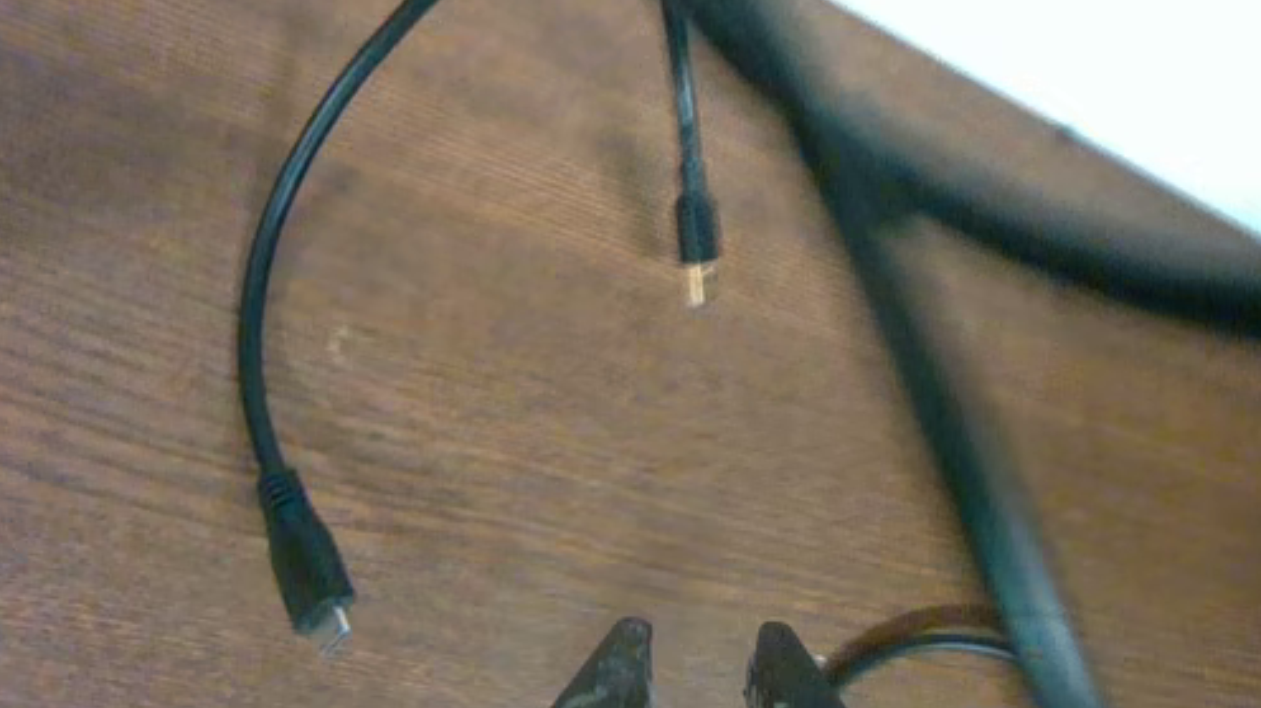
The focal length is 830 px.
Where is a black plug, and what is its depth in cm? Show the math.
Location: (308, 569)
Opposite edges: (270, 472), (337, 644)
Span in the image = sqrt((337 - 270)^2 + (644 - 472)^2) = 185 px
Actual span ≈ 4.7 cm
Depth = focal length * actual span / span in the image = 830 * 4.7 / 185 = 21.1 cm
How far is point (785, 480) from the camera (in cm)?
28.1
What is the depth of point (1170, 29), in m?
0.328
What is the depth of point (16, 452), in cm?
19.0
